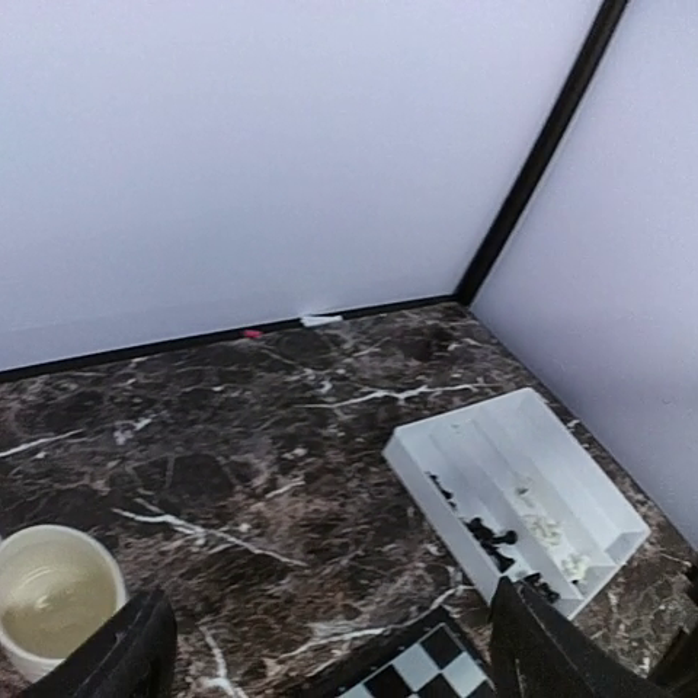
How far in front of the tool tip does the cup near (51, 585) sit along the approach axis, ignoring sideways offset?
Roughly 5 inches.

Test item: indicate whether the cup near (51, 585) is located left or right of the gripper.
The cup near (51, 585)? left.

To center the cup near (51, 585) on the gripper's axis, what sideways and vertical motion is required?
You'd move 8 inches left and 7 inches down.

